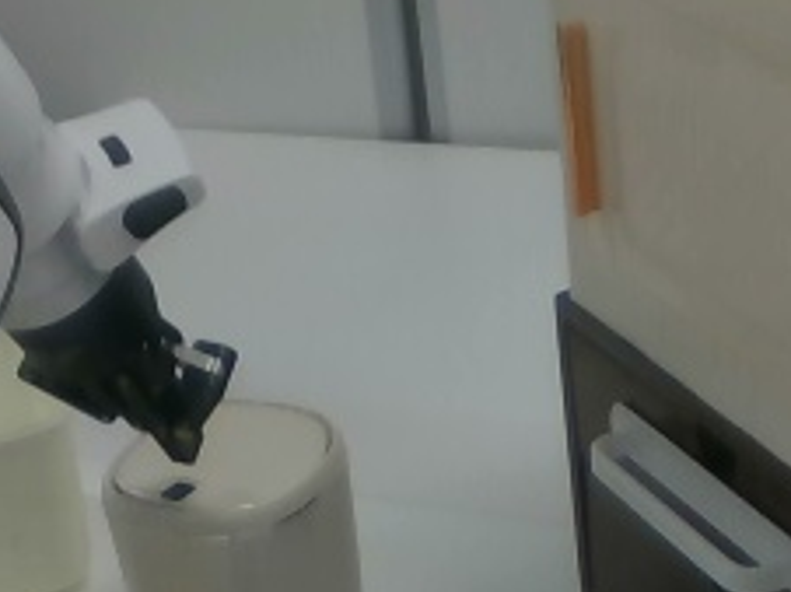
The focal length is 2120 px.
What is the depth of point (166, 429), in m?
1.146
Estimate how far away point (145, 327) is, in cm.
106.2
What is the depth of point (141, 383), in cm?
110.0
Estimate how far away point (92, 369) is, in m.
1.058
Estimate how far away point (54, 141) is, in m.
0.972
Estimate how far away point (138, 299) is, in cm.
105.1
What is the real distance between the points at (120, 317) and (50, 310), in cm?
4.7
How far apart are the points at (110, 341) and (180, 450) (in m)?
0.132
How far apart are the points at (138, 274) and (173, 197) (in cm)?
6.1
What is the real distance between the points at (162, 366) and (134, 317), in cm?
3.8
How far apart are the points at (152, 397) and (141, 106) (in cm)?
15.8
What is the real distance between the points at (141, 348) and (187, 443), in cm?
10.3
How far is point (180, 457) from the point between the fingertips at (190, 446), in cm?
1.4
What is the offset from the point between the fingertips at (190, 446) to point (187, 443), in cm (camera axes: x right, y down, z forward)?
0.0, 0.0, -2.1
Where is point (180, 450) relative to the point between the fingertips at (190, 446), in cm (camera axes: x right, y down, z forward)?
-0.4, 0.3, -2.0
